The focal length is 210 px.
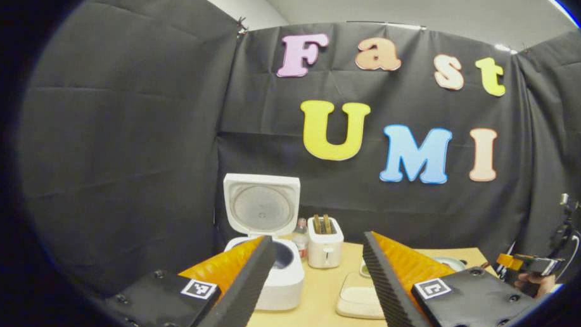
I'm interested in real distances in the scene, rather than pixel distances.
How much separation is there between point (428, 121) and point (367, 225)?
72.0cm

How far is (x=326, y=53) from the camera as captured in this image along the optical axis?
103.5 cm

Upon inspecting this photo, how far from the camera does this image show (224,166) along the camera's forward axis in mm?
1261

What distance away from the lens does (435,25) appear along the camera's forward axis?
1703 mm

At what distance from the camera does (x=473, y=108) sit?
28.54 inches

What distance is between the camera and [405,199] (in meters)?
0.930

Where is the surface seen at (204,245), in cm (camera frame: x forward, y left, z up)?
(114.9, 57.6, -61.1)

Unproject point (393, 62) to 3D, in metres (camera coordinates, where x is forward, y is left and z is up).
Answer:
(0.895, -0.561, 0.644)

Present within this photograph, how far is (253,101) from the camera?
119.2 cm

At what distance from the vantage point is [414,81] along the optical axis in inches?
33.79

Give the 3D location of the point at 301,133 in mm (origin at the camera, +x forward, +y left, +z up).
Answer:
(1097, -57, 187)

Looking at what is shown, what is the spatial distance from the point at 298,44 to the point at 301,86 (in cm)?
36.6

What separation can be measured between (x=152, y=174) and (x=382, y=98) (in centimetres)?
126.4

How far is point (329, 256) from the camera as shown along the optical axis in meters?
0.732

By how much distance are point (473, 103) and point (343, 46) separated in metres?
0.866

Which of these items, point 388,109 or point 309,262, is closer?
point 309,262

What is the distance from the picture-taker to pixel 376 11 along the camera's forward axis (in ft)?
6.370

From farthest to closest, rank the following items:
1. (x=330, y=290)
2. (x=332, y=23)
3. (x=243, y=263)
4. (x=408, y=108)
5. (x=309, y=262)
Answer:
(x=332, y=23)
(x=408, y=108)
(x=309, y=262)
(x=330, y=290)
(x=243, y=263)

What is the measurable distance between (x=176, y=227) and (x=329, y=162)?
0.967m

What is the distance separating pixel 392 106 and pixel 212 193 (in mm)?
1217

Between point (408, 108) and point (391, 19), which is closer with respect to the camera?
point (408, 108)

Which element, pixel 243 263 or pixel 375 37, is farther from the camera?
pixel 375 37

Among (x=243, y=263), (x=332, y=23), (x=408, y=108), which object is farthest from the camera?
(x=332, y=23)
